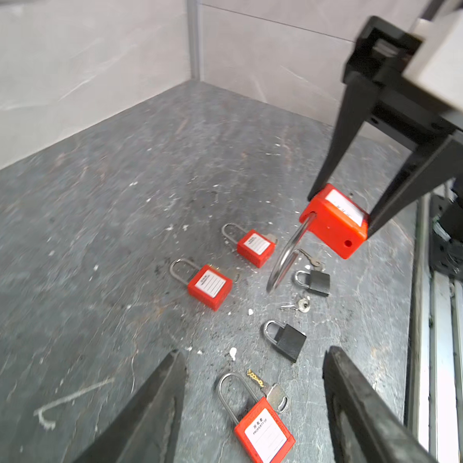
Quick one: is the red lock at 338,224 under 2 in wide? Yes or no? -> Yes
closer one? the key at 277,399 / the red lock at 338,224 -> the red lock
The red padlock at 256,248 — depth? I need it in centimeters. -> 38.4 cm.
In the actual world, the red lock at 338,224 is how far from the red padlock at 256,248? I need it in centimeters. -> 23.4 cm or so.
